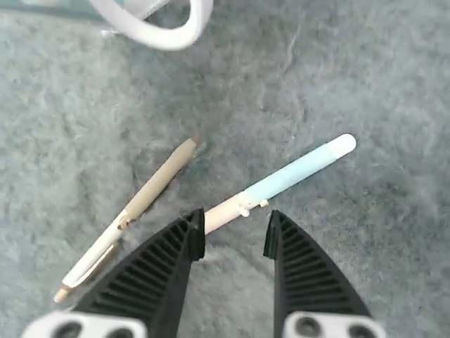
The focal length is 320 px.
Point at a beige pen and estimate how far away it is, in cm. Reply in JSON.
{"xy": [95, 253], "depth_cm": 21.6}
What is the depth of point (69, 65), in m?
0.250
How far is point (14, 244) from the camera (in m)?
0.233
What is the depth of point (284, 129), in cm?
20.1
